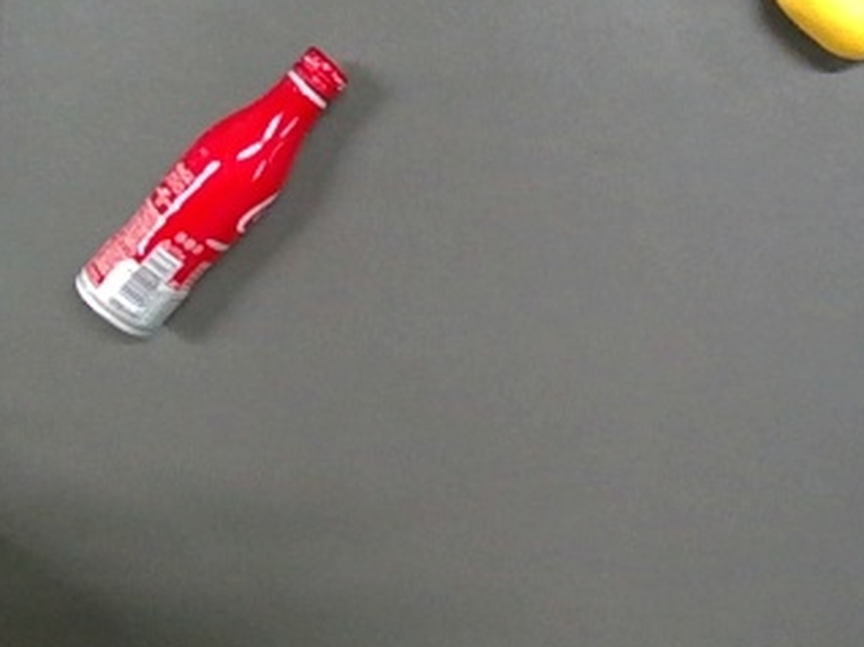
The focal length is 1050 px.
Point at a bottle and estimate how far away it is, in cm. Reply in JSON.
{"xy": [235, 167], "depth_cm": 56.0}
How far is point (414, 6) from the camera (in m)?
0.59
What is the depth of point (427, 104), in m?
0.60
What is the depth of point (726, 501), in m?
0.63
